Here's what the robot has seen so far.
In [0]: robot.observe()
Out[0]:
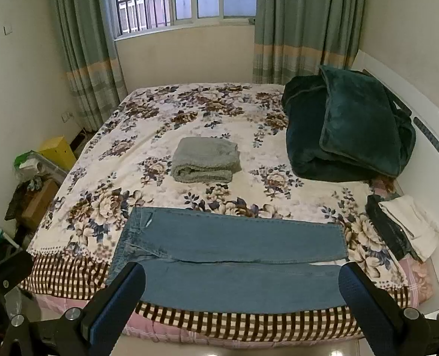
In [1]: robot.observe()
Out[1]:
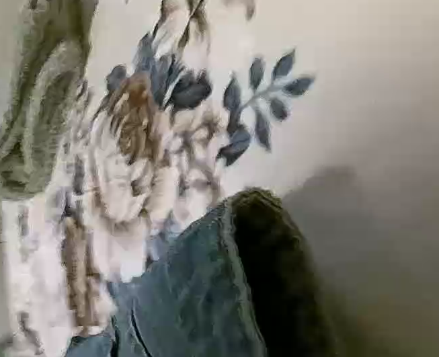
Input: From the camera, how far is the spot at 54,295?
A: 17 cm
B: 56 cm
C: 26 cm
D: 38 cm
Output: B
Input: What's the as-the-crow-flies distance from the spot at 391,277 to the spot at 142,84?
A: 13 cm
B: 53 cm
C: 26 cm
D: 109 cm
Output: C
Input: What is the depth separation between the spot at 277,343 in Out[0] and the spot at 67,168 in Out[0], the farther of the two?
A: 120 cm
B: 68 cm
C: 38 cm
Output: A
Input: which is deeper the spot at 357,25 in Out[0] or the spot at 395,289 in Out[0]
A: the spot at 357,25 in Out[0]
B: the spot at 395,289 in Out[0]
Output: A
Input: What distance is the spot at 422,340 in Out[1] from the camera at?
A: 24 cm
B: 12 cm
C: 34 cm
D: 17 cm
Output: B
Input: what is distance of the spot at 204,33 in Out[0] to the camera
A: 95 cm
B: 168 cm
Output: B
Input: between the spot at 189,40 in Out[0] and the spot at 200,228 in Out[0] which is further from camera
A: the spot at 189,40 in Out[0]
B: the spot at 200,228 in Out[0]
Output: A
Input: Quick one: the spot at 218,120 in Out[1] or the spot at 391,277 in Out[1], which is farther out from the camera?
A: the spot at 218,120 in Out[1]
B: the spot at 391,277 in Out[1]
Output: A
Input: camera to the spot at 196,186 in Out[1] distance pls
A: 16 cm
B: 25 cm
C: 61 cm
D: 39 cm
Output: B
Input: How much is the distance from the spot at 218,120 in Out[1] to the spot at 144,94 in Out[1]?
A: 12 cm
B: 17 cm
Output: A
